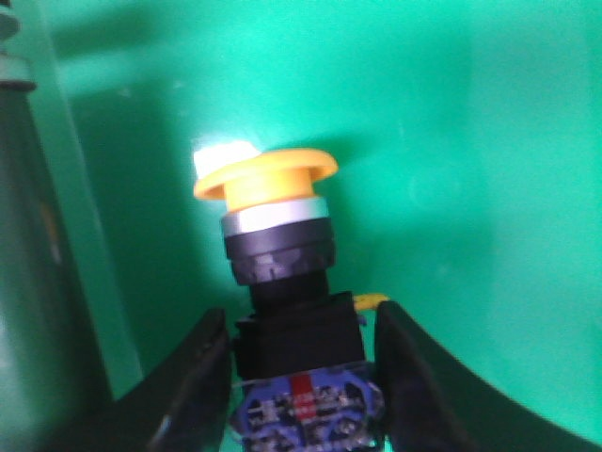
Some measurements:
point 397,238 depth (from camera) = 144 millimeters
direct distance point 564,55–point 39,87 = 153 millimeters
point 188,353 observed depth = 90 millimeters
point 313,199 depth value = 109 millimeters
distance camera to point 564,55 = 135 millimeters
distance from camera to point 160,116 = 139 millimeters
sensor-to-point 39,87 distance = 137 millimeters
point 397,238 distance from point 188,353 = 77 millimeters
